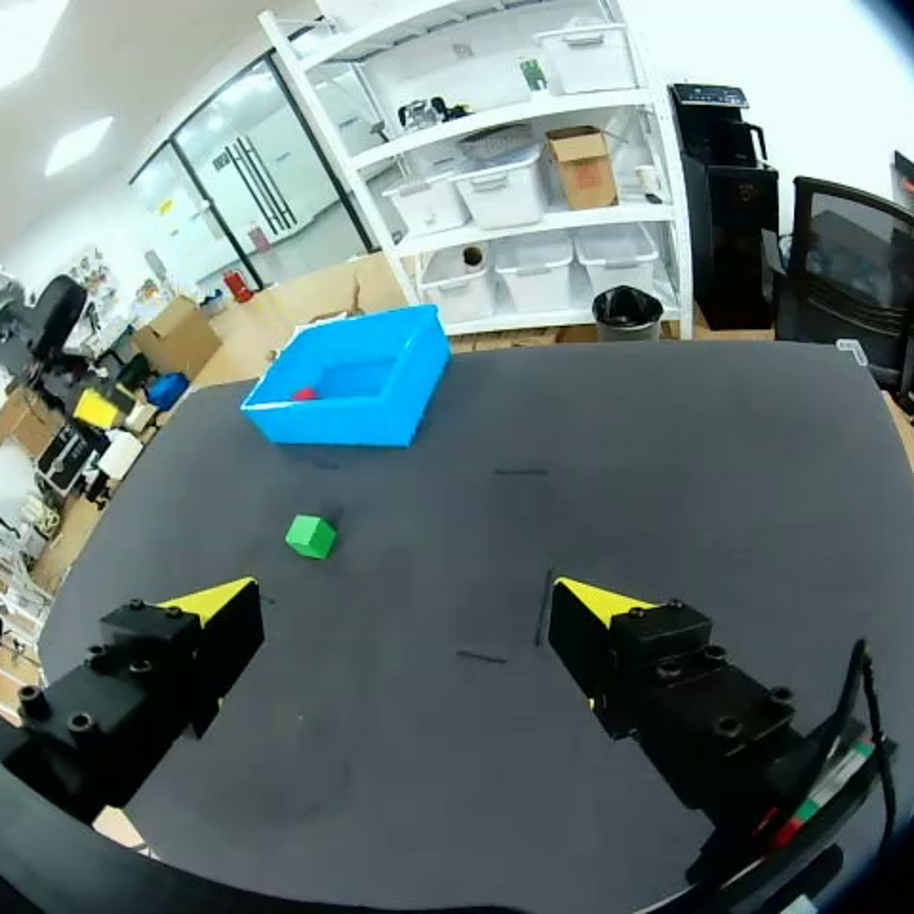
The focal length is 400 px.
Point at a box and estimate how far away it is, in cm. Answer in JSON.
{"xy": [353, 414], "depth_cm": 39.9}
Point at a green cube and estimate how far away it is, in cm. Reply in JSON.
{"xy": [309, 539], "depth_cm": 34.4}
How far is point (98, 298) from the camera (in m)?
3.137
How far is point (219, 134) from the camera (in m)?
2.594
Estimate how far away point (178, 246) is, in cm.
365.1
